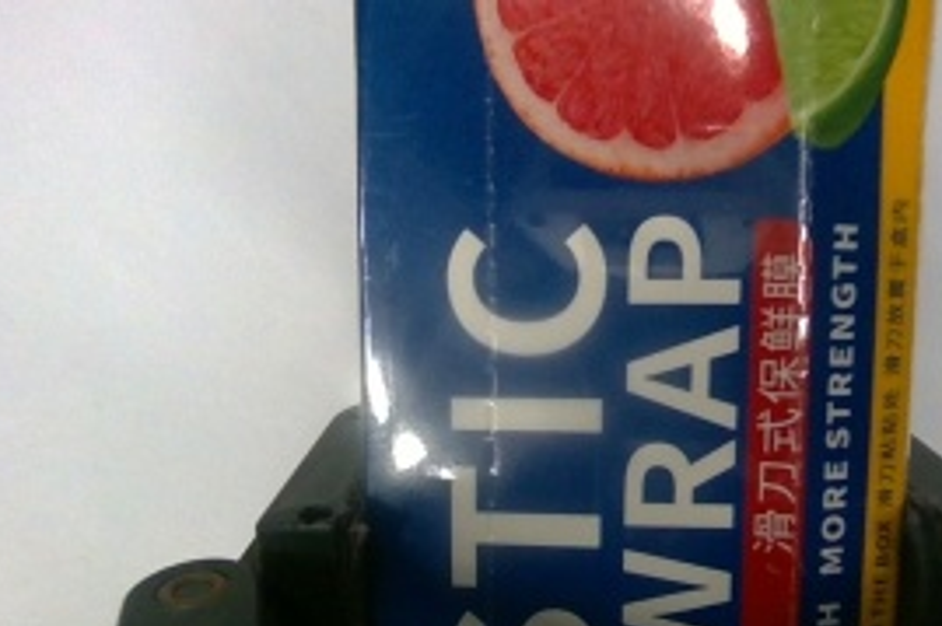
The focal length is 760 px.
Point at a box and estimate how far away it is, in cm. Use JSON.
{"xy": [642, 201], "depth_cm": 6.0}
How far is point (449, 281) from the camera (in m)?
0.061
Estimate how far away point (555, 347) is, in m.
0.061
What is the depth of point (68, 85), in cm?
16.3
